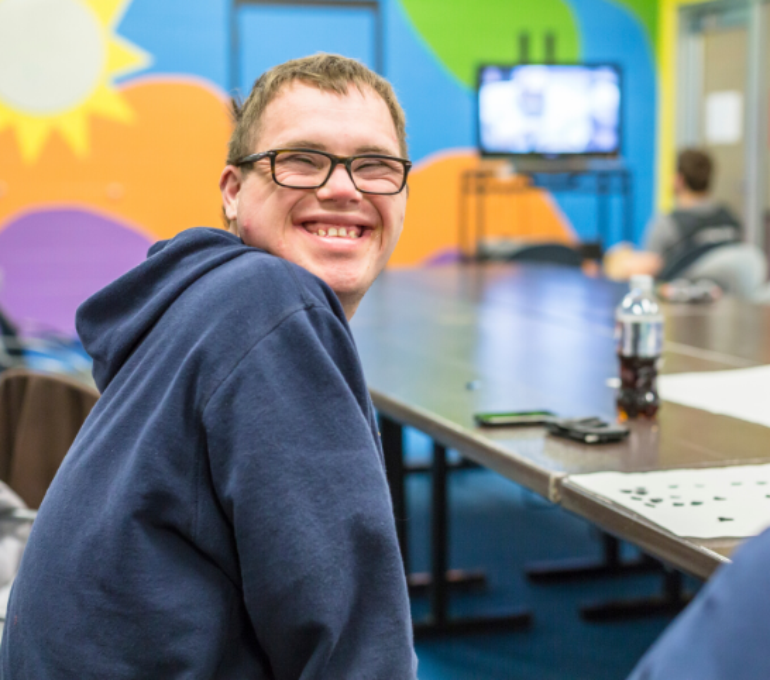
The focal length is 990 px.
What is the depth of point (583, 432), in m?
1.421
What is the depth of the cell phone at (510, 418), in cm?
153.8
